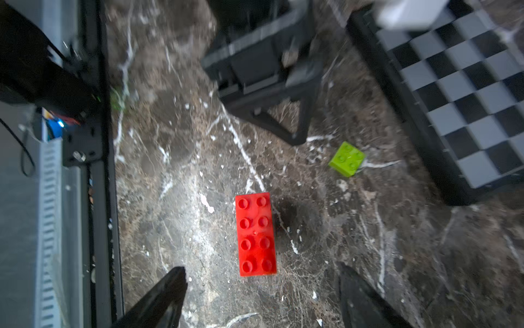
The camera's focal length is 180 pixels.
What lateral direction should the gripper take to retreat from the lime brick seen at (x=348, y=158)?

left

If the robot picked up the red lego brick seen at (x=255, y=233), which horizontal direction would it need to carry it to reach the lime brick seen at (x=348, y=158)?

right

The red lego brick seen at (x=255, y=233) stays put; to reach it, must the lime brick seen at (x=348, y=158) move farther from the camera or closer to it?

closer

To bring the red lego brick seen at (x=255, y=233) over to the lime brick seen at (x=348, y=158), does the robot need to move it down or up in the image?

up

